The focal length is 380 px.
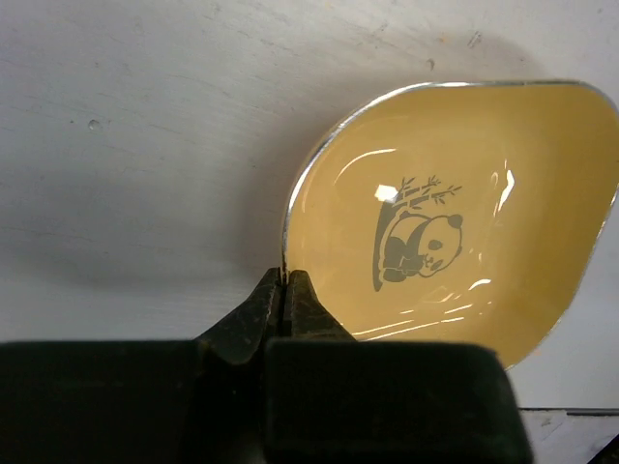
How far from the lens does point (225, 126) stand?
0.447ft

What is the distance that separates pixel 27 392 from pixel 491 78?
178 millimetres

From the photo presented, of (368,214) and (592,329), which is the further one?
(592,329)

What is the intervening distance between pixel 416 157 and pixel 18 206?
5.97 inches

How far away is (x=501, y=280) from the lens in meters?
0.201

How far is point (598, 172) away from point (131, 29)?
19.0cm

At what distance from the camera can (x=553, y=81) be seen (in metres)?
0.141

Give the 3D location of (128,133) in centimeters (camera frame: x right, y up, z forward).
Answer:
(-6.0, 3.5, 12.9)

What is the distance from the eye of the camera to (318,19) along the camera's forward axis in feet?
0.421

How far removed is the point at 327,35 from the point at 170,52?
0.053m

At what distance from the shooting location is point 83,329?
0.159 metres

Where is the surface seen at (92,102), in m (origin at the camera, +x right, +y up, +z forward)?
(-0.068, 0.043, 0.122)

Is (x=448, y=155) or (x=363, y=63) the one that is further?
(x=448, y=155)

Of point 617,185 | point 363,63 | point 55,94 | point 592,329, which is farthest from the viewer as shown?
point 592,329

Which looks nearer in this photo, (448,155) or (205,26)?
(205,26)

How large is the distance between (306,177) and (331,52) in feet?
0.148

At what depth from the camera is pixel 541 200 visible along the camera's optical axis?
18.2 cm

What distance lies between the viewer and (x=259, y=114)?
5.42 inches

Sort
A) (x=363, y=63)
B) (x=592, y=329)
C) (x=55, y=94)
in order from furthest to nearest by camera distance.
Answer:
(x=592, y=329), (x=363, y=63), (x=55, y=94)

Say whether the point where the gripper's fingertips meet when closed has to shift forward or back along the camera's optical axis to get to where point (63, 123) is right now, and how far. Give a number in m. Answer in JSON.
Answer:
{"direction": "back", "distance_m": 0.027}

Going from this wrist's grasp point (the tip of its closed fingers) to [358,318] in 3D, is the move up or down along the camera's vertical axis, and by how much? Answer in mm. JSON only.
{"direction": "down", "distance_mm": 25}

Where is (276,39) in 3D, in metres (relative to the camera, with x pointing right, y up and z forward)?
(-0.009, 0.066, 0.128)

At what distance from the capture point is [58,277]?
0.146 meters

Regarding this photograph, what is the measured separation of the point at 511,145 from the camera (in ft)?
0.555

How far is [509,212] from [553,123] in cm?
4.6

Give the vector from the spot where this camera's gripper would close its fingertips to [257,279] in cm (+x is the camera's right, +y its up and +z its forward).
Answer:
(-1.5, -0.3, 2.1)

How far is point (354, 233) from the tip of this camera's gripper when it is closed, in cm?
3.9
